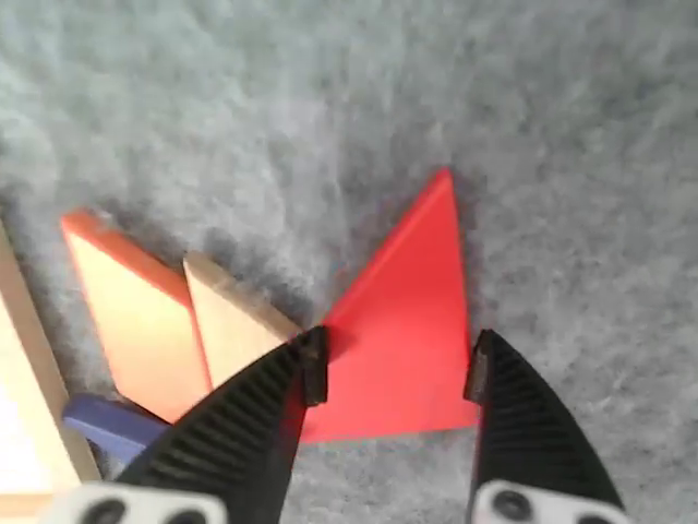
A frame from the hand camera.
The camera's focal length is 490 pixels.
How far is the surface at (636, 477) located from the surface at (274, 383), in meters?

around 0.114 m

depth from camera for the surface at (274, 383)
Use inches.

around 4.1 in

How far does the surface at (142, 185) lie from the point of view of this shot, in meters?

around 0.110 m

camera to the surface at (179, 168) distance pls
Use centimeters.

around 10.7 cm

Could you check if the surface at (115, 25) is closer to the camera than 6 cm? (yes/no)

no

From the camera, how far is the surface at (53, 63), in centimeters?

around 9.9 cm

